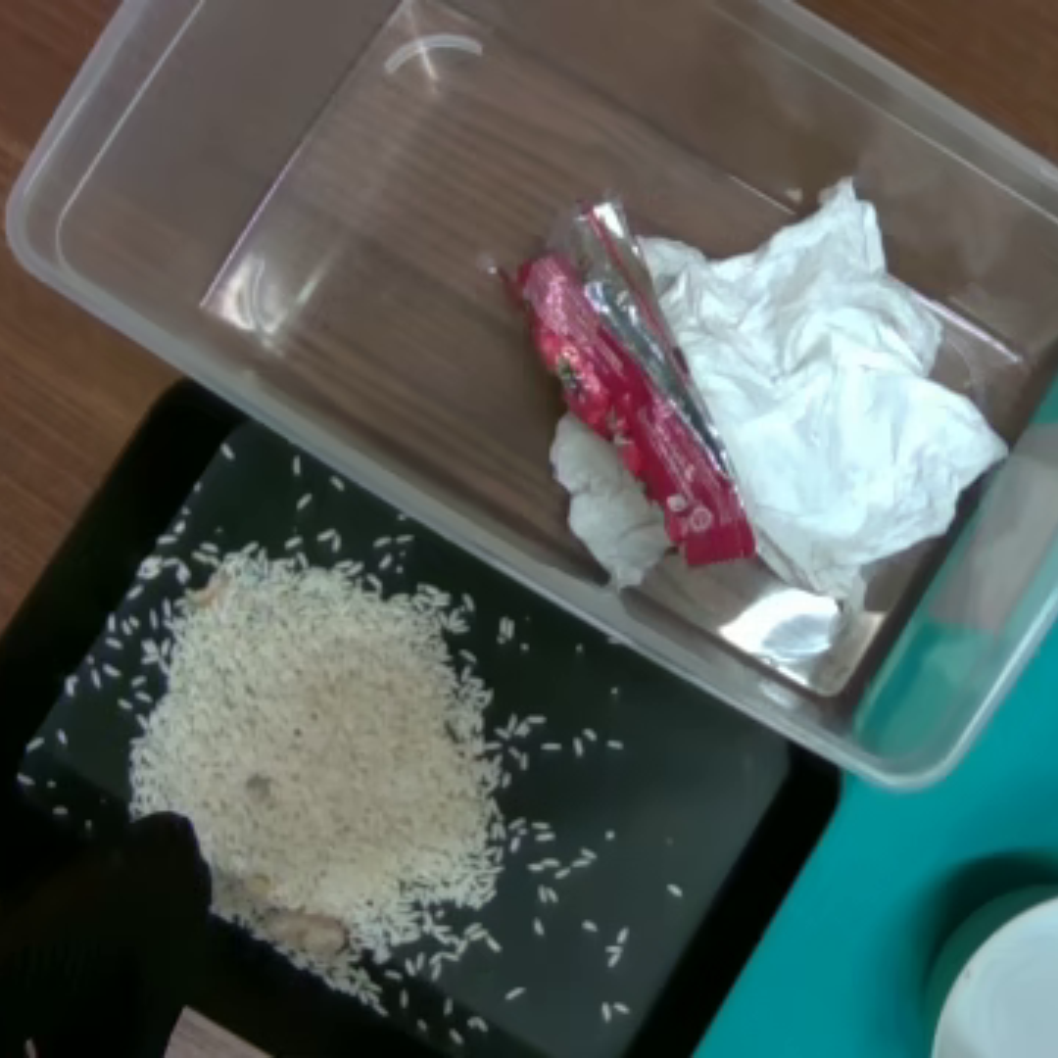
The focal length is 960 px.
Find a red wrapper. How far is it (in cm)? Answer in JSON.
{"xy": [583, 283], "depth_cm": 32.2}
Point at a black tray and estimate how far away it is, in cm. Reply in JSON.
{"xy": [712, 797], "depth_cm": 36.4}
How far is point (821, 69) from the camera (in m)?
0.296
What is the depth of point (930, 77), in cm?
39.1
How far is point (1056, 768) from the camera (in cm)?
37.2
